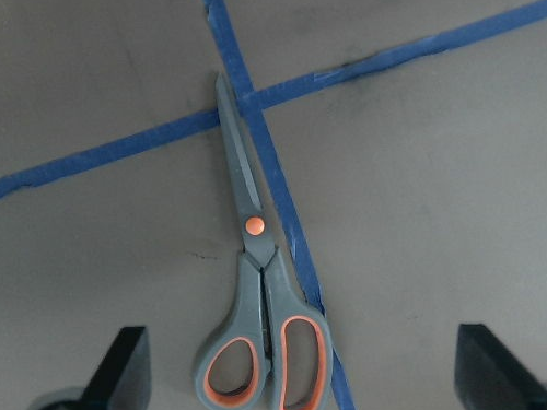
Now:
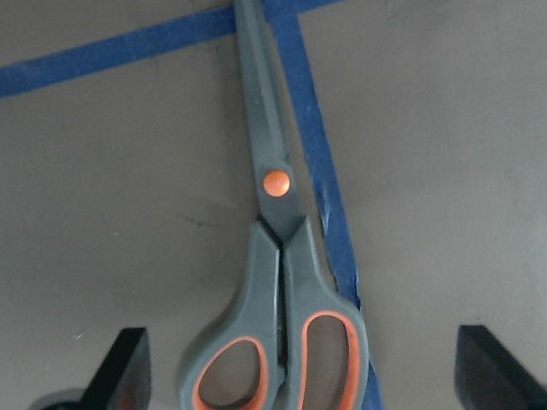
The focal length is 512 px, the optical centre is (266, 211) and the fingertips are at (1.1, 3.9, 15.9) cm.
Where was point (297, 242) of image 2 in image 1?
[273, 267]
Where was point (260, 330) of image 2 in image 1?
[251, 332]
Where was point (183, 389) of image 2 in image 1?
[196, 378]
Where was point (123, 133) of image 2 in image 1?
[145, 197]
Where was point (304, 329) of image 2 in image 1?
[283, 329]
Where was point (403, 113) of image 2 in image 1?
[342, 171]
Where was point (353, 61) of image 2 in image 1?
[304, 139]
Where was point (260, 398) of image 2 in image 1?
[254, 383]
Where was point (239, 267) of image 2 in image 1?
[232, 287]
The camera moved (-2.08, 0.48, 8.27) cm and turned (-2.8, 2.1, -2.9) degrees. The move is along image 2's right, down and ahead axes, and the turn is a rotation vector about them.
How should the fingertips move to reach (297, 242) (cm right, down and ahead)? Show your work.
Match in image 1: (273, 267)
Lens distortion: small
Corrected for the turn = (273, 267) rotated by (2.8, -2.1, 2.9) degrees = (252, 242)
Shift in x = 252 - 297 = -45 px
Pixels from centre = 252 - 266 = -14 px
Depth = (focal length × move right - pixels from centre × move ahead) / shift = (512 × (-2.08) - (-14) × 8.27) / (-45) = (-1064.96 - (-115.78)) / (-45) = -949.18 / (-45) = 21.1 cm
Right of the camera = (x - centre x) × depth / focal length = (297 - 266) × 21.1 / 512 = 1.3 cm
Down from the camera = (y - centre y) × depth / focal length = (242 - 211) × 21.1 / 512 = 1.3 cm
From the fingertips = (right, down, depth) - fingertips = (1.3, 1.3, 21.1) - (1.1, 3.9, 15.9) = (0.2, -2.6, 5.2) cm
Between the fingers? no
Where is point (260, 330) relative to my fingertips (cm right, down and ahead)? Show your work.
Match in image 1: (251, 332)
Lens distortion: small
Corrected for the turn = (251, 332) rotated by (2.8, -2.1, 2.9) degrees = (227, 305)
Shift in x = 227 - 260 = -33 px
Pixels from centre = 227 - 266 = -39 px
Depth = (focal length × move right - pixels from centre × move ahead) / shift = (512 × (-2.08) - (-39) × 8.27) / (-33) = (-1064.96 - (-322.53)) / (-33) = -742.43 / (-33) = 22.5 cm
Right of the camera = (x - centre x) × depth / focal length = (260 - 266) × 22.5 / 512 = -0.3 cm
Down from the camera = (y - centre y) × depth / focal length = (330 - 211) × 22.5 / 512 = 5.2 cm
From the fingertips = (right, down, depth) - fingertips = (-0.3, 5.2, 22.5) - (1.1, 3.9, 15.9) = (-1.4, 1.3, 6.6) cm
Between the fingers? no
